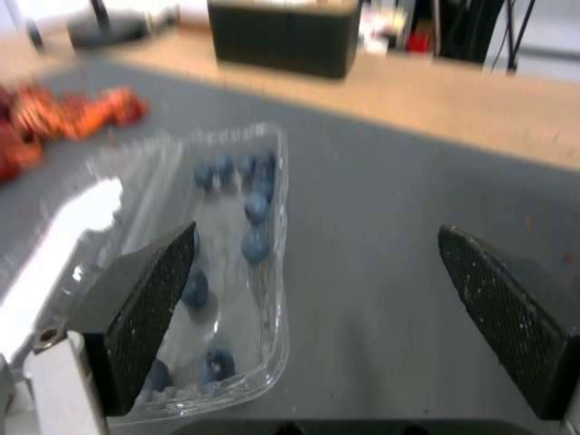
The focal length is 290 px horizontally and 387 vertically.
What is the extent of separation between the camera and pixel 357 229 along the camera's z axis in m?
0.244

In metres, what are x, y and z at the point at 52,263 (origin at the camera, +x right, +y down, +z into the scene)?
(-0.159, 0.021, 0.194)

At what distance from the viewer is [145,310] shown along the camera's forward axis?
0.269 ft

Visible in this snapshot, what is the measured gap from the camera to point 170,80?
45.7 centimetres

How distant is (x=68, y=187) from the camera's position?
289 millimetres

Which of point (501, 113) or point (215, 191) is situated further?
point (501, 113)

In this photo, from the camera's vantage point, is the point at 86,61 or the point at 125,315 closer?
the point at 125,315

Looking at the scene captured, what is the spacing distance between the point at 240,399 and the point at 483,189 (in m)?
0.258

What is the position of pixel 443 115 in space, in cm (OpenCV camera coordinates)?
(19.5, -10.1, 37.2)

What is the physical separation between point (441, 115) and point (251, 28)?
0.956 ft

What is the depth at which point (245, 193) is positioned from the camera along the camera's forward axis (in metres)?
0.279

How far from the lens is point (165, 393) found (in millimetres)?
165

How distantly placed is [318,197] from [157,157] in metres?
0.181

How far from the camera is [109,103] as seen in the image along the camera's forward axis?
36.4cm

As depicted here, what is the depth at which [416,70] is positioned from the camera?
472mm

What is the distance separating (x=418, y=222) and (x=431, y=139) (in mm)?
120

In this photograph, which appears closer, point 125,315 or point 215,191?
point 125,315
